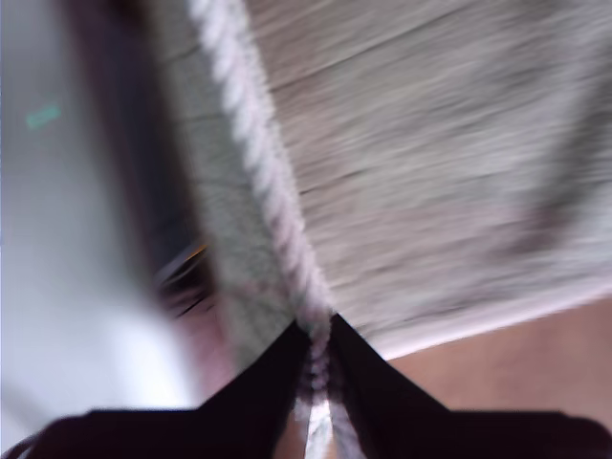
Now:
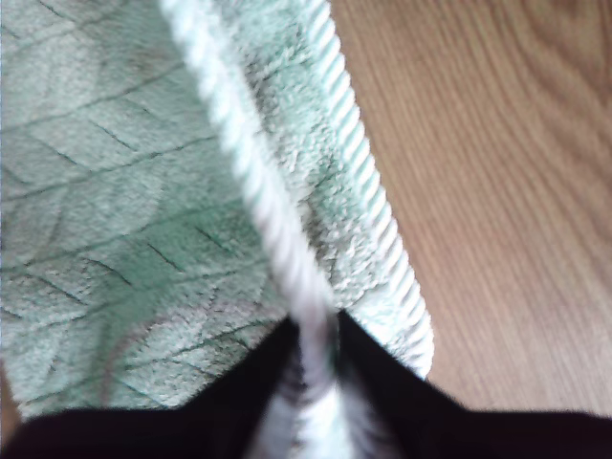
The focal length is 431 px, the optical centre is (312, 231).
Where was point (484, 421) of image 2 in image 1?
on the gripper
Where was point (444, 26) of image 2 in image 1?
out of view
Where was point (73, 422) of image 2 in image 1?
on the gripper
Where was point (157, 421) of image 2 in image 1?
on the gripper
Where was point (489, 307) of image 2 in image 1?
out of view
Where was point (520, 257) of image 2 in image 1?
out of view
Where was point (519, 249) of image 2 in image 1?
out of view
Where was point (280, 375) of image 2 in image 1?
on the gripper
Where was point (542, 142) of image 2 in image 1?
out of view
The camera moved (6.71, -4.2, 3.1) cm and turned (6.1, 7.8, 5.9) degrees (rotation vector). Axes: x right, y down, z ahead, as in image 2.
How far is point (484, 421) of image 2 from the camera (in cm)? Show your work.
In image 1: it moves with the camera, so can't triangulate
Estimated depth ≈ 5.5 cm
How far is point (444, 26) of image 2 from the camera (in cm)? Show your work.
In image 1: out of view, so can't triangulate
Estimated depth ≈ 15.7 cm
